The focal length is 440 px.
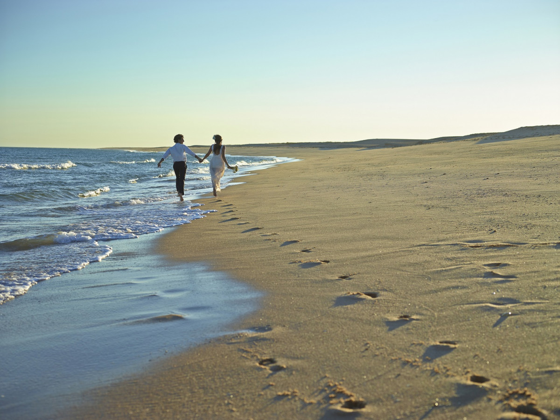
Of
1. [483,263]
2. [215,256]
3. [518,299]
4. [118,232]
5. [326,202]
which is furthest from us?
[326,202]

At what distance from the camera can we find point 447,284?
10.2ft

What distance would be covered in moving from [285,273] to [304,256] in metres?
0.51

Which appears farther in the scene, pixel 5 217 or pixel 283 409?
pixel 5 217

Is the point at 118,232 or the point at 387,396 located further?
the point at 118,232

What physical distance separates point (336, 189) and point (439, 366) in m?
7.59

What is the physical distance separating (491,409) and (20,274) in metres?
4.23

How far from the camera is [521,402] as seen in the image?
1.76 m

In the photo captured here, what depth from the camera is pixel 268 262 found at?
421cm

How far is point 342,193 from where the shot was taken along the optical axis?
867cm

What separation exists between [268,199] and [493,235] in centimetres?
518

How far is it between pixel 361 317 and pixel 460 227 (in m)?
2.60

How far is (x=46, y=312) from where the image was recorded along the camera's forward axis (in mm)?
3213

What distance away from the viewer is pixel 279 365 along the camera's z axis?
219 cm

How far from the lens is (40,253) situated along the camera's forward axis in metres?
5.27

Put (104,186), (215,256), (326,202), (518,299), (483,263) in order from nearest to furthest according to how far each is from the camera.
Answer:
(518,299), (483,263), (215,256), (326,202), (104,186)

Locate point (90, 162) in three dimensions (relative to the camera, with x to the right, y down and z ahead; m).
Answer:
(-16.93, -4.23, 39.56)

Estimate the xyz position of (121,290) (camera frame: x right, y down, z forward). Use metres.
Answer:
(-1.30, 0.67, 3.64)

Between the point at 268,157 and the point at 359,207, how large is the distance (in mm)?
37279

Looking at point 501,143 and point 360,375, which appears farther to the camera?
point 501,143

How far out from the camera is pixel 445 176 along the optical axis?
9.82 meters

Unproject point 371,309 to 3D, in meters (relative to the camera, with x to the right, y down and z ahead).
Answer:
(0.58, 0.63, 2.79)

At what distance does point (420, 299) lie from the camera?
289 cm
